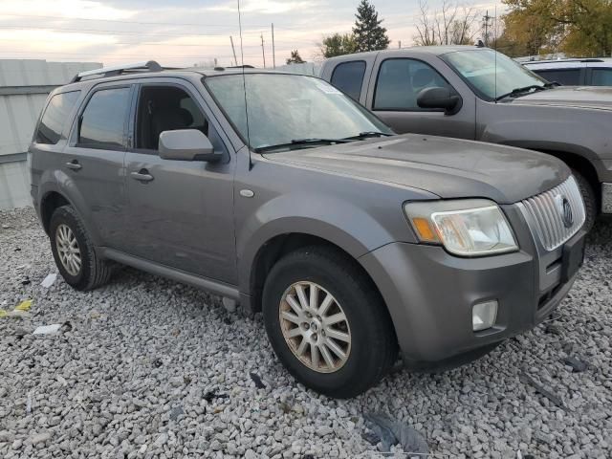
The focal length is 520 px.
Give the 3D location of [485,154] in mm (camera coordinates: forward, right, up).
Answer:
(3006, 1034, 433)

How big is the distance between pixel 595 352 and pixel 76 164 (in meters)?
3.96

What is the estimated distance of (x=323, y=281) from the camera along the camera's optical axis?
260 cm

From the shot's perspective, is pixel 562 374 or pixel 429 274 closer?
pixel 429 274

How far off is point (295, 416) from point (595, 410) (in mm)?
1519

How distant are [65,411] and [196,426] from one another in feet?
2.63

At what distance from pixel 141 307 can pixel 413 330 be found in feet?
8.76

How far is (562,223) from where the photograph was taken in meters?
2.71

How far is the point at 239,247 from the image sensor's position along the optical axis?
3025mm

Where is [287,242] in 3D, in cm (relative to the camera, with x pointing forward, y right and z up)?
(293, -10, -7)

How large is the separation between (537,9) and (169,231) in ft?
68.4

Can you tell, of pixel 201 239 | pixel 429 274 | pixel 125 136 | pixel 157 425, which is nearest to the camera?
pixel 429 274

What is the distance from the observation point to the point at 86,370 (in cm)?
332

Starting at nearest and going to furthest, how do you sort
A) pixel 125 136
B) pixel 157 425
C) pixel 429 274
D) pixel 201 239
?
1. pixel 429 274
2. pixel 157 425
3. pixel 201 239
4. pixel 125 136

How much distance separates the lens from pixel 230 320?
12.7 feet

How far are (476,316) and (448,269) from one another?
10.9 inches

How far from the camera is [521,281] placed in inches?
92.4

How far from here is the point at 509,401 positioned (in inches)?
108

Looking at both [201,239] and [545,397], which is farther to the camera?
[201,239]

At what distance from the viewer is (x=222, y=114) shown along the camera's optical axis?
3188mm

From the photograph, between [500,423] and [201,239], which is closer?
[500,423]

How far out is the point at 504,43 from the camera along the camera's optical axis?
18.2 meters

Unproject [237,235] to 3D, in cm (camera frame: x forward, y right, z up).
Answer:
(302, -40, -4)
